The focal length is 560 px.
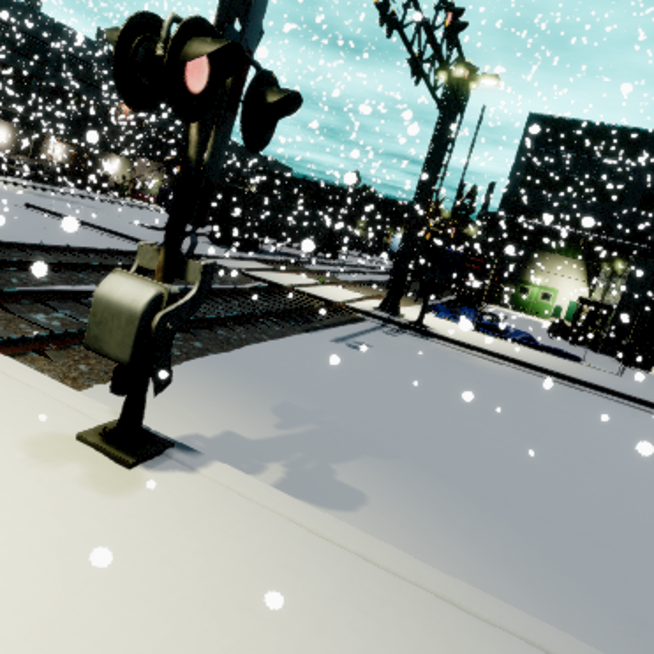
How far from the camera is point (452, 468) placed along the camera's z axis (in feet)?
27.7

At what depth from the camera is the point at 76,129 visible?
5575 centimetres

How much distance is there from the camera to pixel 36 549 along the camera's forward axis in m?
3.59

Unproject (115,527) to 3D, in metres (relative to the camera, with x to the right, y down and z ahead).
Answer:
(-1.59, 1.50, 4.08)

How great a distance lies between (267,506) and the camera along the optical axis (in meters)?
5.10

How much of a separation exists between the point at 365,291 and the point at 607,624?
23500mm

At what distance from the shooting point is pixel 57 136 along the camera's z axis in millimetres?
52060

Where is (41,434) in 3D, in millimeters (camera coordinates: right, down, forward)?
(-2690, 1011, 5004)

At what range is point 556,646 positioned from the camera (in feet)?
14.9

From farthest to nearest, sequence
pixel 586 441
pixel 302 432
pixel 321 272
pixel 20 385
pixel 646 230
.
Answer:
pixel 646 230, pixel 321 272, pixel 586 441, pixel 302 432, pixel 20 385

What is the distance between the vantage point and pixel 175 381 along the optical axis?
27.4 feet

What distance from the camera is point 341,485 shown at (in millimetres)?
6703

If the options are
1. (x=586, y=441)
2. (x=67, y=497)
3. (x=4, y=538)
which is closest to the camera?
(x=4, y=538)

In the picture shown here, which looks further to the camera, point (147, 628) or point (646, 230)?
point (646, 230)

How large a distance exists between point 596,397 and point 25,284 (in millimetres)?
16059

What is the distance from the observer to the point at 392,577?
4721 mm

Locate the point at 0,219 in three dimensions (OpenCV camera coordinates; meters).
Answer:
(-5.65, -1.86, 8.96)

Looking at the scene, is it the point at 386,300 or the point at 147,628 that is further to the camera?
the point at 386,300

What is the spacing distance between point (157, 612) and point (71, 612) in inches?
20.8

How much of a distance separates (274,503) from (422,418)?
5654 mm

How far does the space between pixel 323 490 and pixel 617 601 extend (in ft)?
9.86

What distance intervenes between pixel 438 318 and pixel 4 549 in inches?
898
